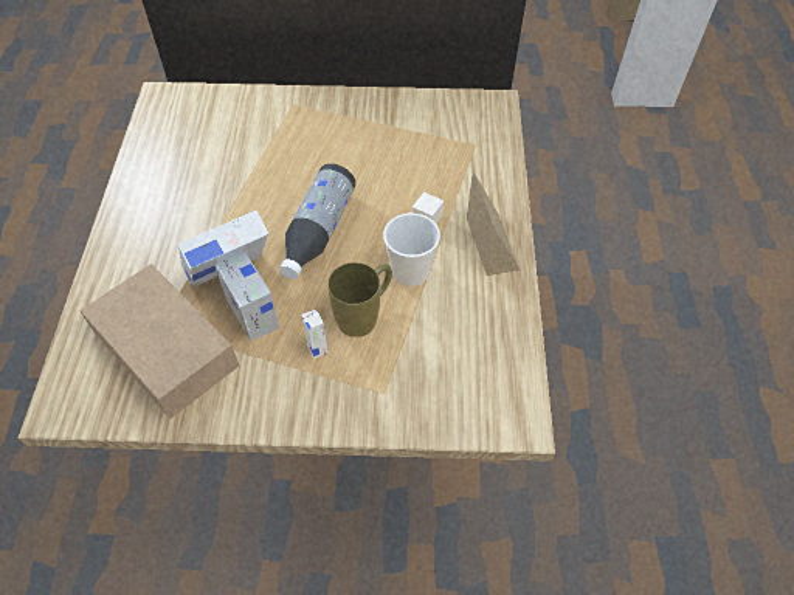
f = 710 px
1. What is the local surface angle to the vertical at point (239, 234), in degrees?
61
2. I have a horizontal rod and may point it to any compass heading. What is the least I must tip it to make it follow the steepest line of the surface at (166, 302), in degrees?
0
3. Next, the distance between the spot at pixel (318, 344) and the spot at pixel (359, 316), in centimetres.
7.0
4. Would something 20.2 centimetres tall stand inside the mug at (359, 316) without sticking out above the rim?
No
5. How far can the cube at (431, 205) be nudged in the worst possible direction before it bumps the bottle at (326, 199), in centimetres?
10.5
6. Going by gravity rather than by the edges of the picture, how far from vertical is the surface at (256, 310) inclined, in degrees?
0
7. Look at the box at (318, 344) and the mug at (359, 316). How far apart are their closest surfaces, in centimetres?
2.6
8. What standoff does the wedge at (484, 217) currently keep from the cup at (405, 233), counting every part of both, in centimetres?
7.3
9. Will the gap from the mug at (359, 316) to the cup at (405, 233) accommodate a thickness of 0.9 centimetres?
Yes
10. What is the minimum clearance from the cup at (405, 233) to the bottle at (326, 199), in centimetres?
9.9
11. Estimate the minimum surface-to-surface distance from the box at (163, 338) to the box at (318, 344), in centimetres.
10.1
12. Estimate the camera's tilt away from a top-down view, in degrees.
35
